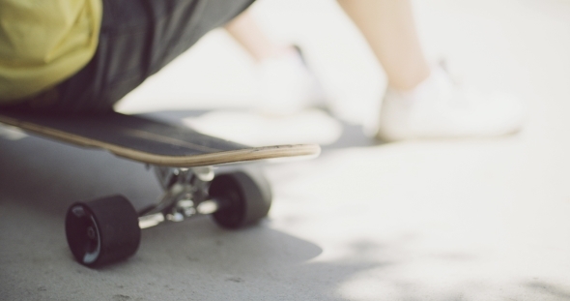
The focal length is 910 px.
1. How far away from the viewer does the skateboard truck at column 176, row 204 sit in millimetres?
1039
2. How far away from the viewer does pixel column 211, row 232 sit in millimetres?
1086
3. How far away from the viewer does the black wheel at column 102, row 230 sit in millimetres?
940
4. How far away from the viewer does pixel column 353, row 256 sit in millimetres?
1021
